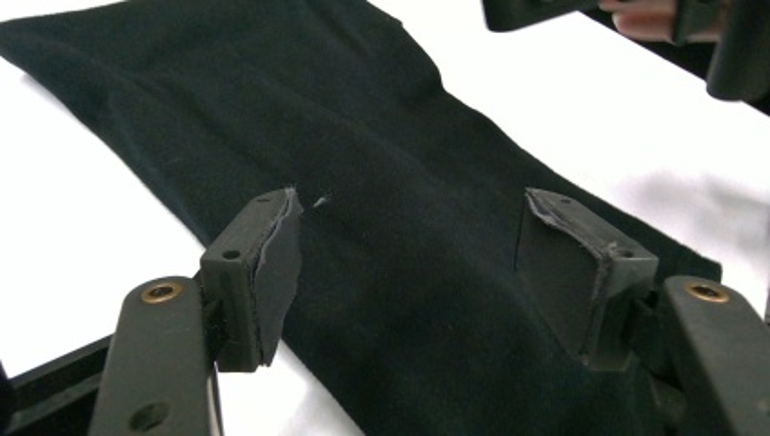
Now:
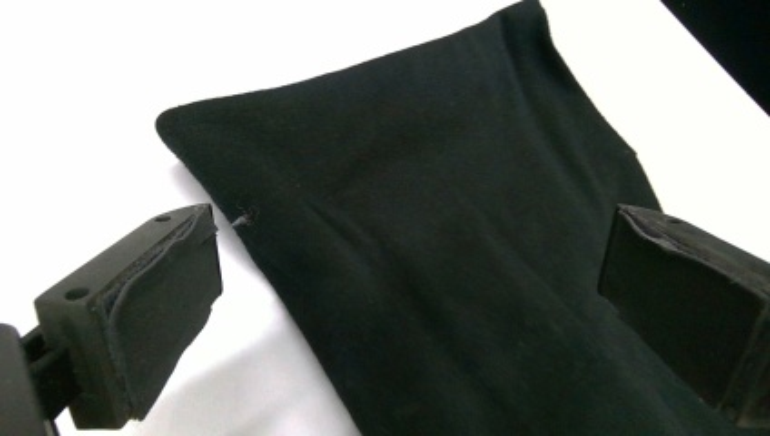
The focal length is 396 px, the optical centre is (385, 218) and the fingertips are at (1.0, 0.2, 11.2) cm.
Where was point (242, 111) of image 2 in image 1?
[52, 22]
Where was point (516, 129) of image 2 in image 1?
[297, 23]
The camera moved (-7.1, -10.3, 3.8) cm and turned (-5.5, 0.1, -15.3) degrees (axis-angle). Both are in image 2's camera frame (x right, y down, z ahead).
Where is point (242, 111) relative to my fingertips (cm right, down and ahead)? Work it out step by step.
Match in image 1: (52, 22)
Lens distortion: small
With the camera's turn undone = (52, 22) rotated by (5.5, -0.1, 15.3) degrees = (102, -117)
Parallax in y = -117 − 111 = -228 px
Pixels from centre = -117 − 218 = -335 px
Depth = (focal length × move down − pixels from centre × move ahead) / parallax = (396 × (-10.3) − (-335) × 3.8) / (-228) = (-4078.8 − (-1273)) / (-228) = -2805.8 / (-228) = 12.3 cm
Right of the camera = (x − centre x) × depth / focal length = (242 − 385) × 12.3 / 396 = -4.4 cm
Down from the camera = (y − centre y) × depth / focal length = (111 − 218) × 12.3 / 396 = -3.3 cm
From the fingertips = (right, down, depth) − fingertips = (-4.4, -3.3, 12.3) − (1.0, 0.2, 11.2) = (-5.4, -3.5, 1.1) cm
Between the fingers? no
